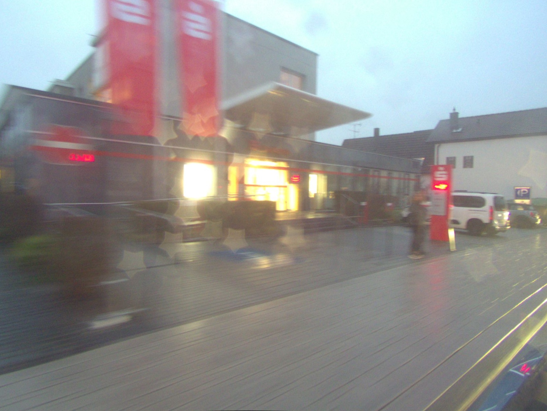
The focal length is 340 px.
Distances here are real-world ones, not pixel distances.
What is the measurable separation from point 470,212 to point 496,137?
1653 cm

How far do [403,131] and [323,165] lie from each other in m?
20.7

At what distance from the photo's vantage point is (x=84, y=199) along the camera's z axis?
1022 centimetres

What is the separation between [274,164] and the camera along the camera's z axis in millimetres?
19722

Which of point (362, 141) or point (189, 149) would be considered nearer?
point (189, 149)

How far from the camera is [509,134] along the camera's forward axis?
27.5m

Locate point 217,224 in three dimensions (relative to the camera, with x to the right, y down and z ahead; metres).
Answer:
(-1.74, 0.56, 10.47)

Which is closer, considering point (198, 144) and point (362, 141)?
point (198, 144)

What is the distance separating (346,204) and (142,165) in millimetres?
9681

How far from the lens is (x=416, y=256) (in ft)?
28.4

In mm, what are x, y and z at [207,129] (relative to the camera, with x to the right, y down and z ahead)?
(-1996, -2201, 10137)

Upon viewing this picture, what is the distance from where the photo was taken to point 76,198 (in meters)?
10.1

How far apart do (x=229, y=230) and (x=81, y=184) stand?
4.86 m

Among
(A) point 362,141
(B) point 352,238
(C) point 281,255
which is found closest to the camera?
(C) point 281,255

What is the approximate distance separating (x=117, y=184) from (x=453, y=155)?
92.4 feet

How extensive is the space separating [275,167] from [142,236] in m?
8.90

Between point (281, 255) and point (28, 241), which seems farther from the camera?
point (281, 255)

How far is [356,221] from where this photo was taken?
1732 centimetres

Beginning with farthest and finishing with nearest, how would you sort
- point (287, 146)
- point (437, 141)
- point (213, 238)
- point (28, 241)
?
point (437, 141) → point (287, 146) → point (213, 238) → point (28, 241)

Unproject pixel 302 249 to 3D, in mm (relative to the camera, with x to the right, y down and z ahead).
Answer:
(735, 1073, 8757)

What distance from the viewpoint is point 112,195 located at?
1083 centimetres

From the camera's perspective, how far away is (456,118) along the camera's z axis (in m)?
32.6

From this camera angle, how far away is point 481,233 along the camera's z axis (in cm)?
1497
